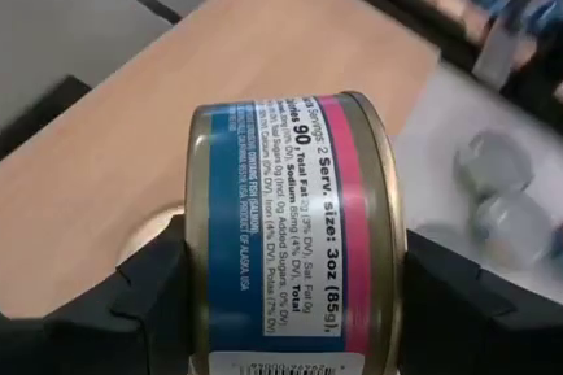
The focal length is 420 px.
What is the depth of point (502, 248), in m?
0.46
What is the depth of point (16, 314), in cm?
20.1
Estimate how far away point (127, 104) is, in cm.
27.5
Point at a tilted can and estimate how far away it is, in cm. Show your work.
Location: (286, 245)
Edge pixels: (188, 243), (404, 243)
Span in pixels = 404 − 188 = 216 px
Physical span ≈ 4.3 cm
Distance = focal length × physical span / span in pixels = 420 × 4.3 / 216 = 8.4 cm
